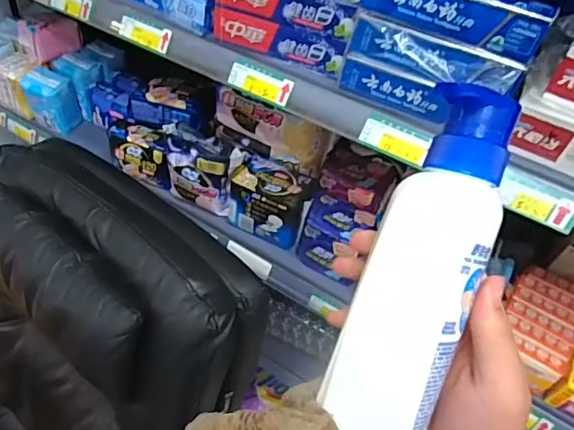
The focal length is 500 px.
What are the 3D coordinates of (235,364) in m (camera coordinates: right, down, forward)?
(-0.068, 0.195, 0.624)

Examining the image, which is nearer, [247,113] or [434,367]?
[434,367]

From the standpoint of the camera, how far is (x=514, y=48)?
556 mm

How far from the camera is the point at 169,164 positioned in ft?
3.091

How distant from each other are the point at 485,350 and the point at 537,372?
61.8 centimetres

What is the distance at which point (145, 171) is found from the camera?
38.82 inches

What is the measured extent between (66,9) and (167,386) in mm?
629

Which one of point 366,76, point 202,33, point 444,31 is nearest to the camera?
point 444,31

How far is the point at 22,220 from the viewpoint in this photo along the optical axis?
645mm

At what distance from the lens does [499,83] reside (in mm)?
576

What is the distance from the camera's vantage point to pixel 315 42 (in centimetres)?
66.3

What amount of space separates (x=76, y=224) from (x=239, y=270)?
0.235m

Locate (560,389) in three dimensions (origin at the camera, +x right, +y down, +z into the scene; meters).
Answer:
(0.401, 0.264, 0.775)

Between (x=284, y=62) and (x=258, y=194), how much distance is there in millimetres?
256

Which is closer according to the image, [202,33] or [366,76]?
[366,76]

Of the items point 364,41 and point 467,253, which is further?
point 364,41

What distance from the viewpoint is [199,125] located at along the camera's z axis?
973 millimetres

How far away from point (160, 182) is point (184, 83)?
0.196 metres

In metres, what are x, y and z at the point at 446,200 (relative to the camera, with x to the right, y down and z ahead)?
(0.071, -0.005, 0.240)

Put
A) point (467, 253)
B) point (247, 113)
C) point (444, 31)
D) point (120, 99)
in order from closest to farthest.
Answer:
point (467, 253)
point (444, 31)
point (247, 113)
point (120, 99)

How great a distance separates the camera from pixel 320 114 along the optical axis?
680 millimetres

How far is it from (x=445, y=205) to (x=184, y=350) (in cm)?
41.9

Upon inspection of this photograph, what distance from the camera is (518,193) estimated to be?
1.979 ft
